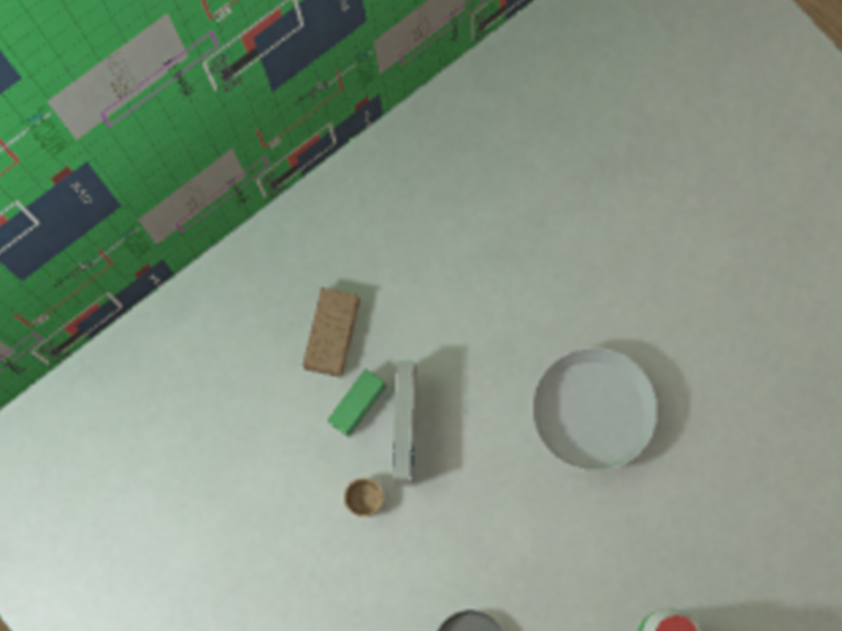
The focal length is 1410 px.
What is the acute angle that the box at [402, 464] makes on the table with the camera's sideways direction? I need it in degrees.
88
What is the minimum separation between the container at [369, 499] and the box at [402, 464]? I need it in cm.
1.1
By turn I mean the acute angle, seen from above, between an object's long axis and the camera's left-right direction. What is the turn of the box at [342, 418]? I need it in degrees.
54
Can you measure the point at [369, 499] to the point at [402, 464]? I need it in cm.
5.7
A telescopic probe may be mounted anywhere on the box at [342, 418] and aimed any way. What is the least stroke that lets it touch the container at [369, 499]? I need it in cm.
3.6
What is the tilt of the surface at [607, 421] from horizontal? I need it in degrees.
0
